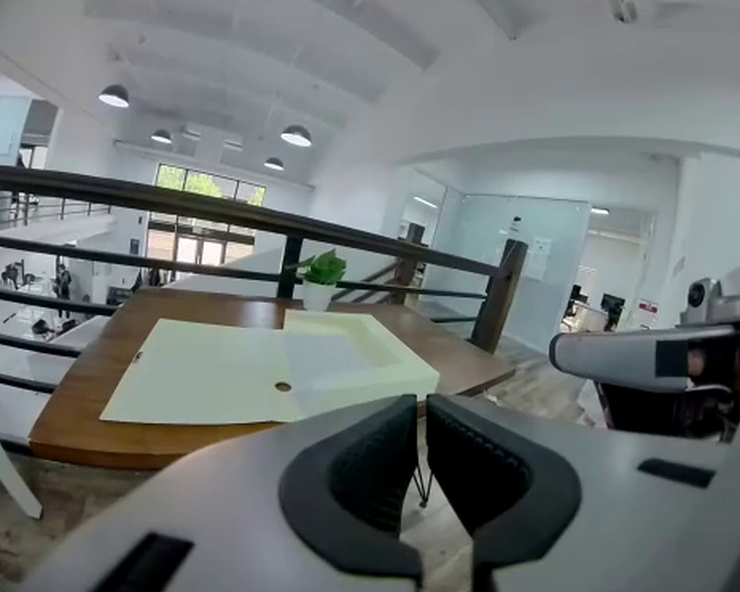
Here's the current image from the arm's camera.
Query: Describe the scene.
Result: A pale yellow, open folder-like box lies on a brown wooden table beside a small green plant in a white pot. Behind the table is a dark railing overlooking a lower floor, with dome-shaped lamps hanging from a white ceiling. Black gripper fingers are in the foreground, and part of another device is at the right.
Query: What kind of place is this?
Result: A bright, open office with an upper level
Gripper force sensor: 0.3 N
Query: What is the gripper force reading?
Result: The gripper force reading is 0.3 N.
Query: How far back from the lens is the surface at (611, 182)? Reply in plain English.
Result: Its depth is about 1.89 m.
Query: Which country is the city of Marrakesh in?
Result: Marrakesh is in Morocco.
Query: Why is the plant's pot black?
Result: The plant's pot is actually white, not black.
Query: Need the farther of the folder seen at (215, 368) and the surface at (624, 252) from the camera. Reply in plain English.
Result: The surface at (624, 252) is deeper.
